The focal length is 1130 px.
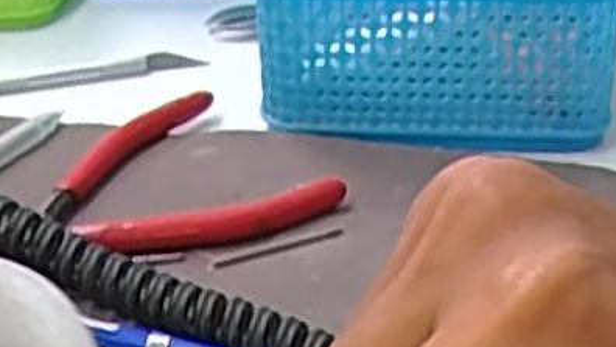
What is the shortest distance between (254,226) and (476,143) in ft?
0.316

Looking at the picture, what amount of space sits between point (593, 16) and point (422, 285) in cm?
21.9

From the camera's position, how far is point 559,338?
0.523ft

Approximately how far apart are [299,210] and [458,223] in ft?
0.588

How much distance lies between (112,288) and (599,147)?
0.183 meters

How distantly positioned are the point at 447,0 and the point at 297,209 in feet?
0.285

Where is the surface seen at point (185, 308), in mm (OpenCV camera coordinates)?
(-33, 36, 309)

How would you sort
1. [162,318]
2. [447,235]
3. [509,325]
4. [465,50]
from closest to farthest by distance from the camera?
1. [509,325]
2. [447,235]
3. [162,318]
4. [465,50]

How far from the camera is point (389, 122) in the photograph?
0.402 metres

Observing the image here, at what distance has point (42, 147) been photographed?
0.414 m

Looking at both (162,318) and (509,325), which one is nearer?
(509,325)

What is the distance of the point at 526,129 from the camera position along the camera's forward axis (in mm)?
399

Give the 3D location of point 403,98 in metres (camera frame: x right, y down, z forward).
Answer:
(0.034, -0.026, 0.398)

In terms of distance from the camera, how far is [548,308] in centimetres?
16.0

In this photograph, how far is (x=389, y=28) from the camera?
0.385 meters

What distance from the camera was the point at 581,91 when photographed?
0.391 m

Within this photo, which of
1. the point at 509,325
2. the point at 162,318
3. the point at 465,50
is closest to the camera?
the point at 509,325

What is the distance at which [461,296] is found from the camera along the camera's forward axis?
17.4cm

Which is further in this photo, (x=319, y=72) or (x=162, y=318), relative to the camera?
(x=319, y=72)

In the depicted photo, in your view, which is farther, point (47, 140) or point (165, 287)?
point (47, 140)

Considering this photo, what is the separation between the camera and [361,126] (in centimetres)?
40.4

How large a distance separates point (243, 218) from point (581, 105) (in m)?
0.129

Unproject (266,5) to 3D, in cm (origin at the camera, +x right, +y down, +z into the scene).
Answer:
(-1.4, -5.8, 38.8)
